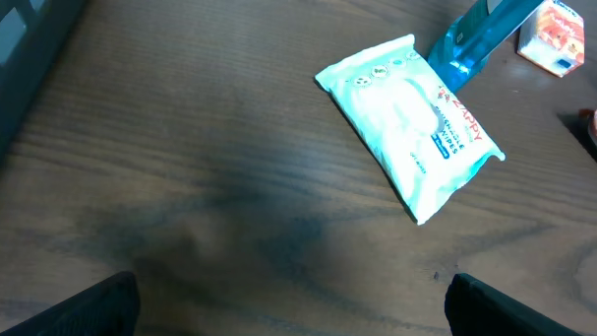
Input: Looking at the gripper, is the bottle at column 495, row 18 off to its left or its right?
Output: Right.
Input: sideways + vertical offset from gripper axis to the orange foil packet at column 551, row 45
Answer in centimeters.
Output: 24.4 centimeters right, 5.3 centimeters up.
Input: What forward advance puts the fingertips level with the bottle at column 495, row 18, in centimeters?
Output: 17.0 centimeters.
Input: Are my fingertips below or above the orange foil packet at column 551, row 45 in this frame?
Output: Below.
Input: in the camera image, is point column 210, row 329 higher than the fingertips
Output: No.
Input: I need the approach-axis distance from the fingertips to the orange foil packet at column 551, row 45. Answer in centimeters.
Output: 25.1 centimeters.
